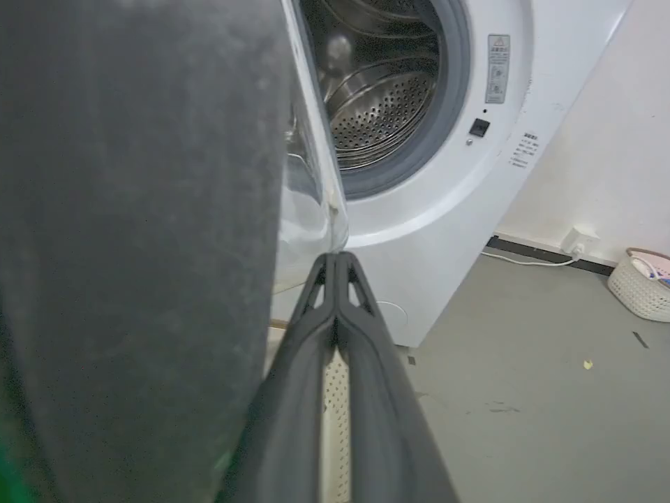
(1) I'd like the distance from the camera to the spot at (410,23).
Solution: 63.0 centimeters
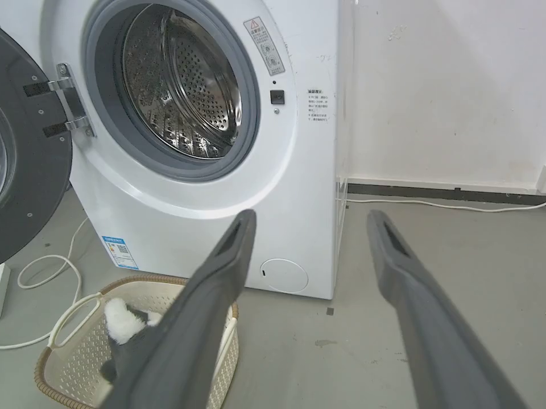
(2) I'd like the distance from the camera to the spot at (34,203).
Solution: 54.9 centimeters
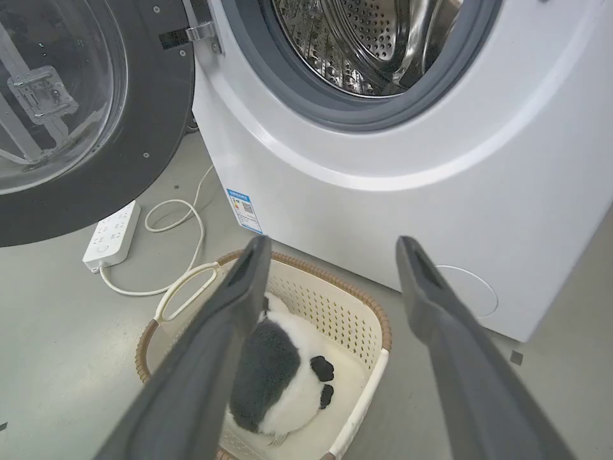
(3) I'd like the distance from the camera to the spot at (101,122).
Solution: 42.5 centimeters
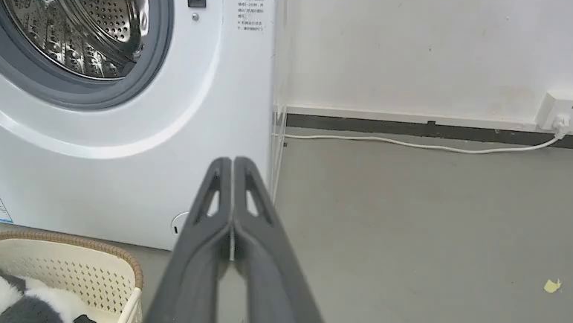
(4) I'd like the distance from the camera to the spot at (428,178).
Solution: 94.8 centimeters
